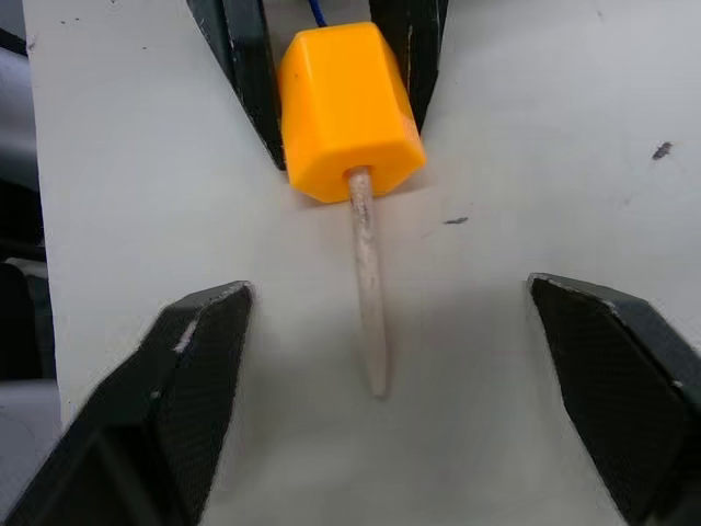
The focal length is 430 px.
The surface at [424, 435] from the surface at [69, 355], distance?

about 80 mm

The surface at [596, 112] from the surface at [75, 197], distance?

about 139 mm

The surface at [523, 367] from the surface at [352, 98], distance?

about 69 mm

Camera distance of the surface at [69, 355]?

about 94 mm

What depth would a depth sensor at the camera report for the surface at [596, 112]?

about 117 mm

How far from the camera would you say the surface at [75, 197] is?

about 105 mm

